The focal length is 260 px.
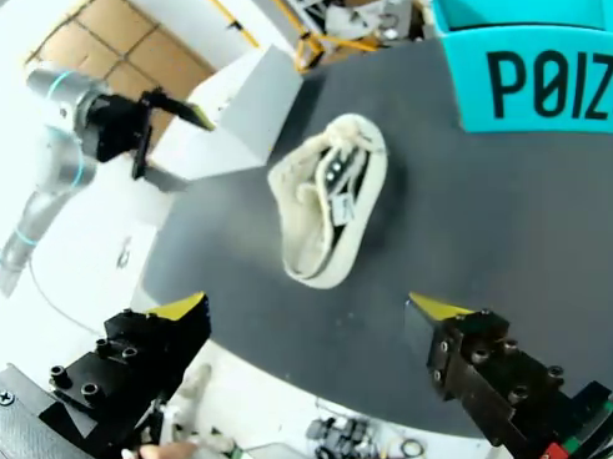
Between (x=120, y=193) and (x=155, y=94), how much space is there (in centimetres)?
133.3

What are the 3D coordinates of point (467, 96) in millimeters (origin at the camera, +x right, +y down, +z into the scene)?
(196, -156, 247)

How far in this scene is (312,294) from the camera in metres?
0.34

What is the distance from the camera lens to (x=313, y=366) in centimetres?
29.6

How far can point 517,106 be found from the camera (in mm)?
219

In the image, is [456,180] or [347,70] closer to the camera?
[456,180]

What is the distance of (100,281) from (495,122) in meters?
1.77

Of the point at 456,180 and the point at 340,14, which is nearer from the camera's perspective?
the point at 456,180

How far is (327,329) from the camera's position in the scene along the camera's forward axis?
0.31 meters

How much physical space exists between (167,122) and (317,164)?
4.502ft

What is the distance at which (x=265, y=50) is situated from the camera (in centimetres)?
51.6

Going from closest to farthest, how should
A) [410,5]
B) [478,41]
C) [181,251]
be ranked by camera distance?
[478,41] < [181,251] < [410,5]

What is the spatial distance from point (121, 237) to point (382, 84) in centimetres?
153.0

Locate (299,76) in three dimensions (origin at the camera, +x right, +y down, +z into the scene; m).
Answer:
(-0.020, -0.396, 0.606)

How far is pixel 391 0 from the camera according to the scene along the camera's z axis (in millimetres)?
1490

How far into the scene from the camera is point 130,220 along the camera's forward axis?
131.7 cm

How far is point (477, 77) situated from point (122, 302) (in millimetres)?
1487

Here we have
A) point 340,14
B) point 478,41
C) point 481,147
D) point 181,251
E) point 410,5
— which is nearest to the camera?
point 478,41

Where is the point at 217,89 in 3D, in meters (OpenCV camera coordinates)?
(-0.283, -0.438, 0.718)

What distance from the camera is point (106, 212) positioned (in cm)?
119.9

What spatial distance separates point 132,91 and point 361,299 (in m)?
1.59

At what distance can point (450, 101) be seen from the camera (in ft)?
1.10

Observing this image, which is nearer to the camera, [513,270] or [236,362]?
[513,270]
